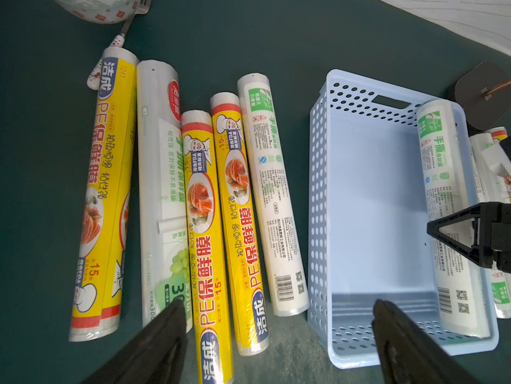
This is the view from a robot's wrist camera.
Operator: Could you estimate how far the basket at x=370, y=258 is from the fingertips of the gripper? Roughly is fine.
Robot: Approx. 29 centimetres.
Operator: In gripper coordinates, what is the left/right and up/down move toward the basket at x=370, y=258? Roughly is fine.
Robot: Right 14 centimetres, down 16 centimetres.
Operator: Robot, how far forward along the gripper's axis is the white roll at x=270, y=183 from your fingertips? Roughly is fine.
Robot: Approx. 19 centimetres.
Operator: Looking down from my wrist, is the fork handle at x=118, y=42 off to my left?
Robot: Yes.
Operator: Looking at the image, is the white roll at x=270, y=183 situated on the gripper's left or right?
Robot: Left.
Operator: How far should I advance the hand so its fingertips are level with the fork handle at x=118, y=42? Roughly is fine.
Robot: Approx. 29 centimetres.
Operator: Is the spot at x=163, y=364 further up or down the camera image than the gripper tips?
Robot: Down.
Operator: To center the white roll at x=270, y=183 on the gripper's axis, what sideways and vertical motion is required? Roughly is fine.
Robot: Left 2 centimetres, down 4 centimetres.
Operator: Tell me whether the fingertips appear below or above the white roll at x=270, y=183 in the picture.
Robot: Below.
